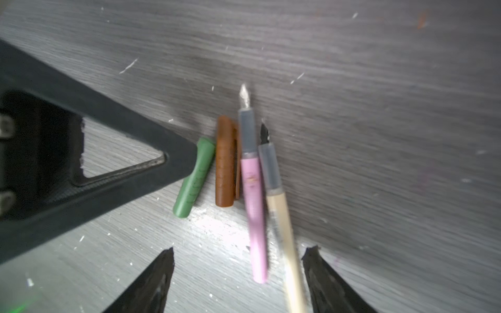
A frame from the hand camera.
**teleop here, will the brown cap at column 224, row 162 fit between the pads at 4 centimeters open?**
Yes.

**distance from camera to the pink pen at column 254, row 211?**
11.7 centimeters.

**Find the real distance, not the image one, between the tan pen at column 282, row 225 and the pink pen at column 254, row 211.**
1.9 centimeters.

